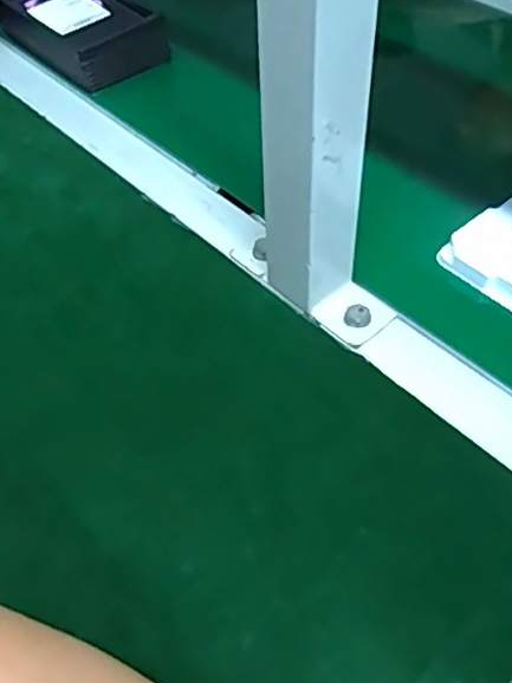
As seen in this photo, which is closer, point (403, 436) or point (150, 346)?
point (403, 436)

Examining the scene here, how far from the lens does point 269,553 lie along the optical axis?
0.325 meters

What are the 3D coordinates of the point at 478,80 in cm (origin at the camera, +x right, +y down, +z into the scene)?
(41.4, -48.6, 124.3)

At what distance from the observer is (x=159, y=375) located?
39.8cm

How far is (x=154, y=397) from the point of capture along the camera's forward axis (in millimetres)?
388

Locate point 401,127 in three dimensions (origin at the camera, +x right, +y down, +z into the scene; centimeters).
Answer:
(29.2, -43.1, 134.6)

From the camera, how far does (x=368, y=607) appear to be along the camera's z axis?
1.012 ft

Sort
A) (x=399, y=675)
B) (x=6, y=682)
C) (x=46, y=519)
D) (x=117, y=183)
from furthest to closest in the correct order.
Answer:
(x=117, y=183) > (x=46, y=519) > (x=399, y=675) > (x=6, y=682)

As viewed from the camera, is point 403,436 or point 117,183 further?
point 117,183

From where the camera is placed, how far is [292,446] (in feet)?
1.186

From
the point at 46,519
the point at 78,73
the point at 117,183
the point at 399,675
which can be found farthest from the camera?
the point at 78,73

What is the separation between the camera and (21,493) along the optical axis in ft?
1.161

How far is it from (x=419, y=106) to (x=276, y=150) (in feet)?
3.490

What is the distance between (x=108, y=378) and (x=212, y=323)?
0.240 ft

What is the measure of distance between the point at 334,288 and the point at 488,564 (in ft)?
0.617

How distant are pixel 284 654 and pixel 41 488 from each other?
15.0cm

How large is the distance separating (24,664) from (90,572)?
0.085 m

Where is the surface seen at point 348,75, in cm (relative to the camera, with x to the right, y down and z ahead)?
(4.4, -12.7, 32.0)

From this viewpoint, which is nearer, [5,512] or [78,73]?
[5,512]

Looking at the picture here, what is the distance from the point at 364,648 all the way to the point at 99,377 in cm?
20.7

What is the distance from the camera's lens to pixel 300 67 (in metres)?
0.310

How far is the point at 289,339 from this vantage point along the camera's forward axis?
1.348 ft

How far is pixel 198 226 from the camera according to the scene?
487mm
